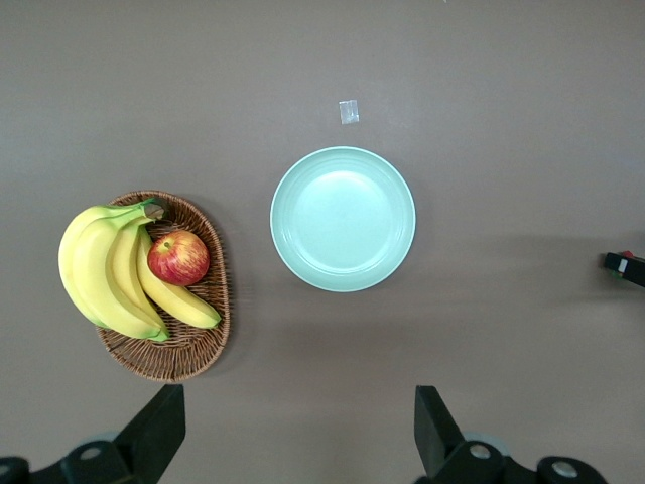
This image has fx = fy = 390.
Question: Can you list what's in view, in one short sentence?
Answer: There are bananas and a red apple in a wicker basket, a light teal plate, a small clear or silvery piece, a dark object at the right edge, and two black gripper parts.

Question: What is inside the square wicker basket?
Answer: The basket is round; it holds bananas and an apple.

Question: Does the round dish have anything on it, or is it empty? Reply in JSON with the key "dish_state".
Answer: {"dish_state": "empty"}

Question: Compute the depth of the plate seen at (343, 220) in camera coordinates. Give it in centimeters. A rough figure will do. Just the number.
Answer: 55

